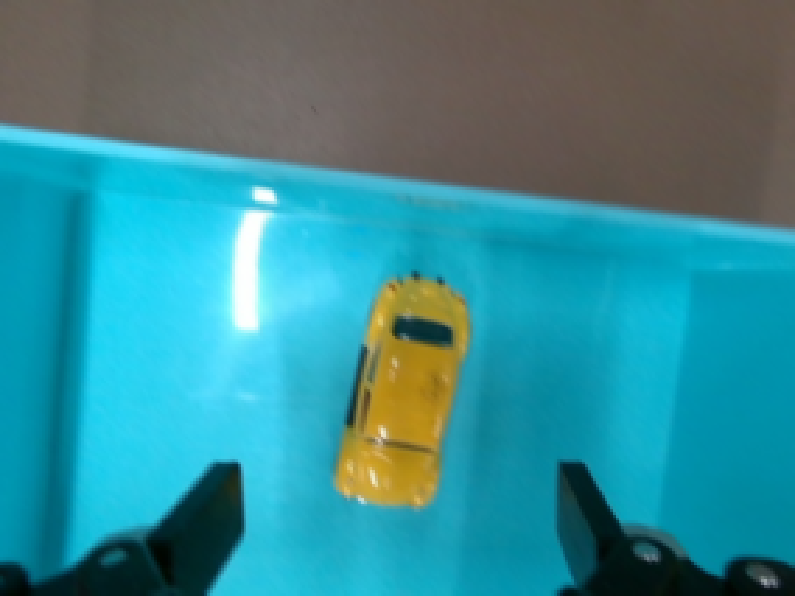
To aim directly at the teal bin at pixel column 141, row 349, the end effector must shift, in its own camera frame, up.
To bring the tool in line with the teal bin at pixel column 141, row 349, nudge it left.
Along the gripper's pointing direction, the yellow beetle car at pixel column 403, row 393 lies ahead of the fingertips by 4.9 centimeters.
